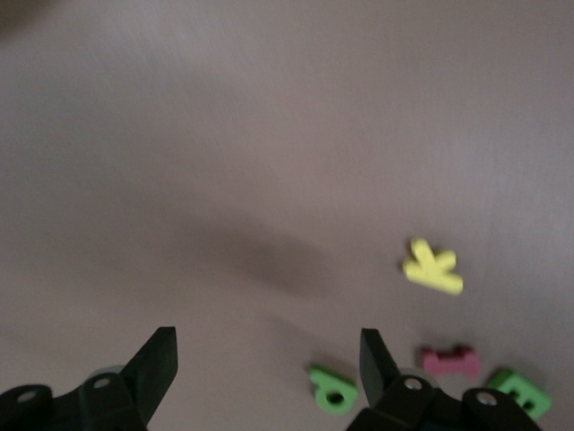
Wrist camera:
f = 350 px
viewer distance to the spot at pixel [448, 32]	0.177 metres
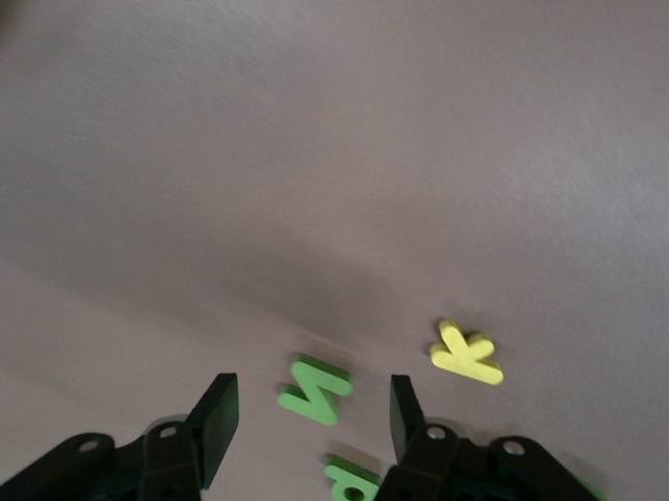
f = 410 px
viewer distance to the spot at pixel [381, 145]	0.172 metres
